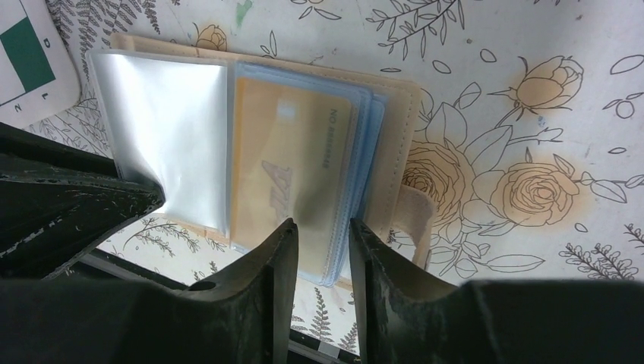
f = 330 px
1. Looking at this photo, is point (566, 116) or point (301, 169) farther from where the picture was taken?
point (301, 169)
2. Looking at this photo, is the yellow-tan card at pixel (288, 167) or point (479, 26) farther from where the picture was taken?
yellow-tan card at pixel (288, 167)
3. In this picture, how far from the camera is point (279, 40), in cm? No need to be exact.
14
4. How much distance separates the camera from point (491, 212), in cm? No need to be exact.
13
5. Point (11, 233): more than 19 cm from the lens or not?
no
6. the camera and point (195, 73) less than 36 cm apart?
yes
